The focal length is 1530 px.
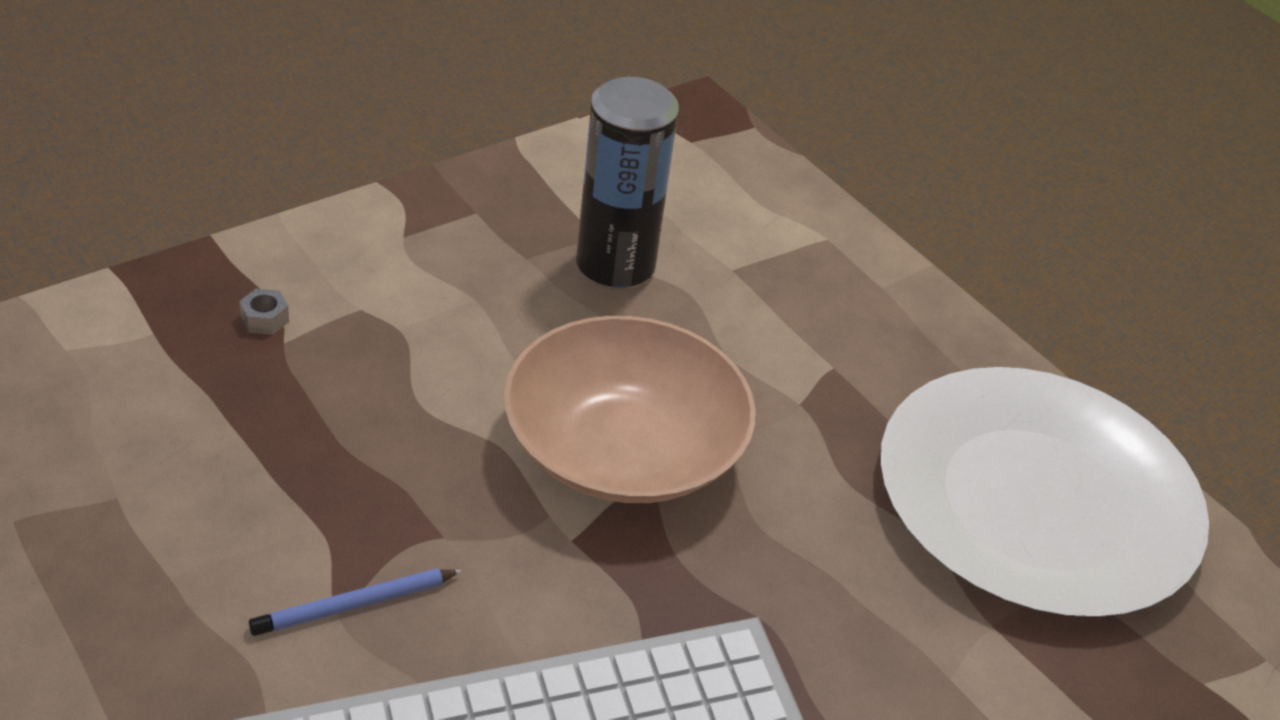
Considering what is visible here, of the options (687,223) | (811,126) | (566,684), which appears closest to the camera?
(566,684)

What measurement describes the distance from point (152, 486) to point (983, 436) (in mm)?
485

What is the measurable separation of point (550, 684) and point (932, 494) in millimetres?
263

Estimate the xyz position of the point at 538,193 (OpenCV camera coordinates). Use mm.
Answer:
(-71, -116, 1062)

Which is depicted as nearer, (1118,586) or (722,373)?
(1118,586)

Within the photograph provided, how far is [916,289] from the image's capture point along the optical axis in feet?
3.376

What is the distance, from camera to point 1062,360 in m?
2.336

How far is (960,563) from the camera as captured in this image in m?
0.838

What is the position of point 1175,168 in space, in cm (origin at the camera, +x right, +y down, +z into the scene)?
(96.1, -34.4, 274.4)

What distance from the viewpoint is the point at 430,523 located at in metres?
0.840

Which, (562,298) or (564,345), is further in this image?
(562,298)

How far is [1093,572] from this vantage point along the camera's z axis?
85.6 cm

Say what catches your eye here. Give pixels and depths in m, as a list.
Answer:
- can [625, 181]: 0.932 m
- plate [1044, 491]: 0.900 m

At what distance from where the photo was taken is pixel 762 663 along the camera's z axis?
0.775 meters

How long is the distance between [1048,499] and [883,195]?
1.744 metres

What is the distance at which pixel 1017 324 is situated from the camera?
238.6 centimetres

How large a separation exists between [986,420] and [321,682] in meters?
0.427

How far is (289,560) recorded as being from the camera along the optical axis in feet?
2.664
